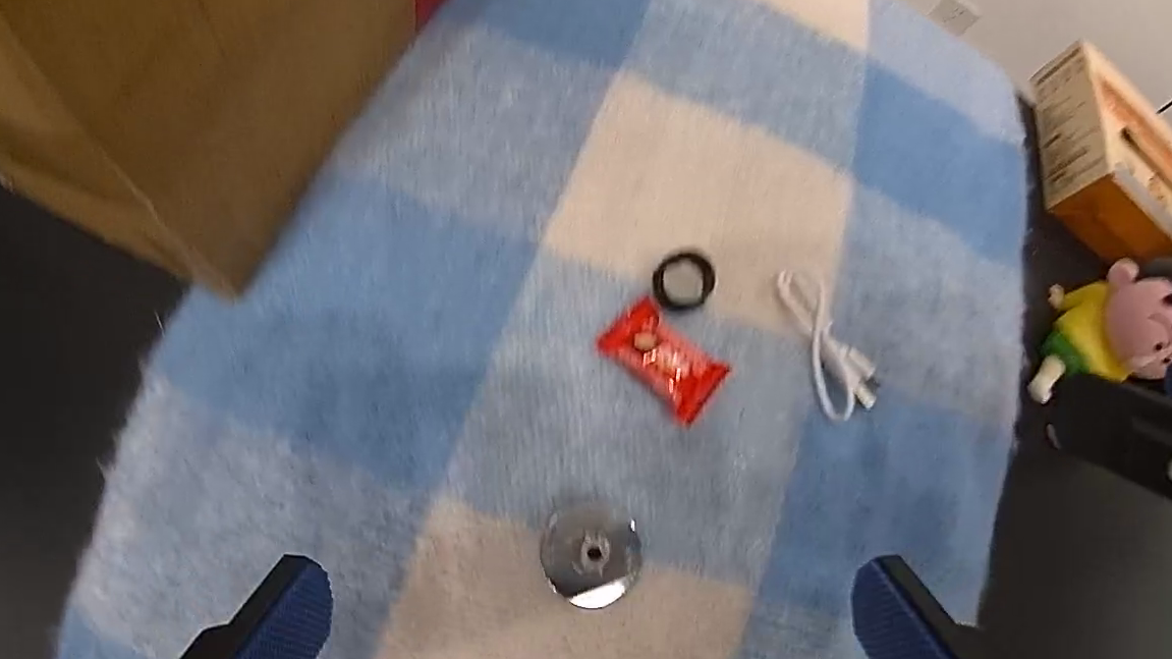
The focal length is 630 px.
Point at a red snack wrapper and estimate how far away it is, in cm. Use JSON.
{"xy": [659, 355], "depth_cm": 23.3}
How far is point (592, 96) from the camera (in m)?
0.27
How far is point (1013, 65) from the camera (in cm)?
97.6
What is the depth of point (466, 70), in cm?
25.5
